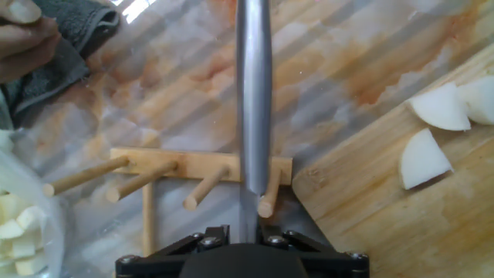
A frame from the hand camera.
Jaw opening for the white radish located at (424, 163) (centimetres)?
2.9
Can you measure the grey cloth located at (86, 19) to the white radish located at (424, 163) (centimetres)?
28.7
